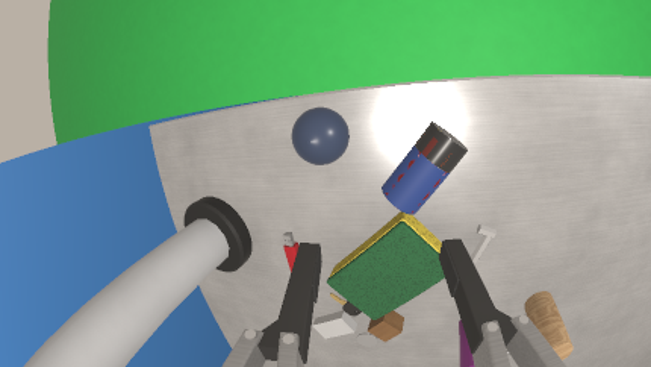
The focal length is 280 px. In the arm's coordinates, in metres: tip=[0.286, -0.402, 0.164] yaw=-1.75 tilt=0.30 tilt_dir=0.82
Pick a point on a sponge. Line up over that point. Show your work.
Sponge: pixel (389, 267)
Where the gripper would land: (398, 192)
Error right in the image ≈ 0.000 m
Error up in the image ≈ -0.055 m
Image right, in the arm's axes = (cos(yaw), sin(yaw)) = (cos(-1.75), sin(-1.75)) = (-0.178, -0.984)
Image up, in the arm's axes = (-sin(yaw), cos(yaw)) = (0.984, -0.178)
Move = error right · image right + error up · image up = 0.000 · (-0.178, -0.984) + (-0.055) · (0.984, -0.178) = (-0.054, 0.010) m
Goal = tip + move = (0.286, -0.402) + (-0.054, 0.010) = (0.232, -0.392) m
Distance to move = √((-0.054)² + 0.010²) = 0.055 m
Lined up before the move (within 0.02 m)? 0.055 ≥ 0.02, so no
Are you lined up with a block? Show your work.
Block: pixel (386, 326)
Where the gripper would land: (398, 192)
Error right in the image ≈ 0.002 m
Error up in the image ≈ -0.138 m
Image right, in the arm's axes = (cos(yaw), sin(yaw)) = (cos(-1.75), sin(-1.75)) = (-0.178, -0.984)
Image up, in the arm's axes = (-sin(yaw), cos(yaw)) = (0.984, -0.178)
Move = error right · image right + error up · image up = 0.002 · (-0.178, -0.984) + (-0.138) · (0.984, -0.178) = (-0.136, 0.023) m
Goal = tip + move = (0.286, -0.402) + (-0.136, 0.023) = (0.150, -0.379) m
Distance to move = √((-0.136)² + 0.023²) = 0.138 m
Lined up (within 0.02 m)? 0.138 ≥ 0.02, so no
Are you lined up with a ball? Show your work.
Ball: pixel (320, 135)
Where the gripper would land: (398, 192)
Error right in the image ≈ -0.049 m
Error up in the image ≈ 0.052 m
Image right, in the arm's axes = (cos(yaw), sin(yaw)) = (cos(-1.75), sin(-1.75)) = (-0.178, -0.984)
Image up, in the arm's axes = (-sin(yaw), cos(yaw)) = (0.984, -0.178)
Move = error right · image right + error up · image up = -0.049 · (-0.178, -0.984) + 0.052 · (0.984, -0.178) = (0.060, 0.039) m
Goal = tip + move = (0.286, -0.402) + (0.060, 0.039) = (0.346, -0.363) m
Distance to move = √(0.060² + 0.039²) = 0.072 m
Lined up (within 0.02 m)? 0.072 ≥ 0.02, so no
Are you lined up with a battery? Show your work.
Battery: pixel (423, 169)
Where the gripper would land: (398, 192)
Error right in the image ≈ 0.019 m
Error up in the image ≈ 0.032 m
Image right, in the arm's axes = (cos(yaw), sin(yaw)) = (cos(-1.75), sin(-1.75)) = (-0.178, -0.984)
Image up, in the arm's axes = (-sin(yaw), cos(yaw)) = (0.984, -0.178)
Move = error right · image right + error up · image up = 0.019 · (-0.178, -0.984) + 0.032 · (0.984, -0.178) = (0.028, -0.024) m
Goal = tip + move = (0.286, -0.402) + (0.028, -0.024) = (0.314, -0.426) m
Distance to move = √(0.028² + (-0.024)²) = 0.037 m
Lined up (within 0.02 m)? 0.037 ≥ 0.02, so no
